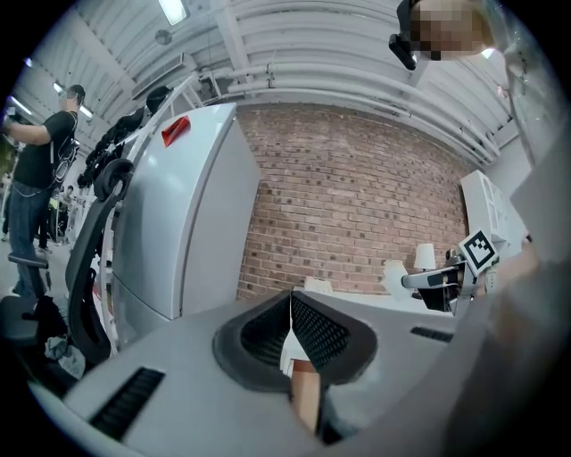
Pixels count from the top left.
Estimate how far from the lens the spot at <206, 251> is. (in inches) 18.8 inches.
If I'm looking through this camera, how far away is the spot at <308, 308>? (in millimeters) 83 millimeters.
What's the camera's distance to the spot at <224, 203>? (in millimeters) 559 millimeters.
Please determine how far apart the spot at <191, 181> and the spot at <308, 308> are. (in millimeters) 473 millimeters.
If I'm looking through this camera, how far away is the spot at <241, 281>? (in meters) 0.883 meters.
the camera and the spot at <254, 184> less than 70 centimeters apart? No.
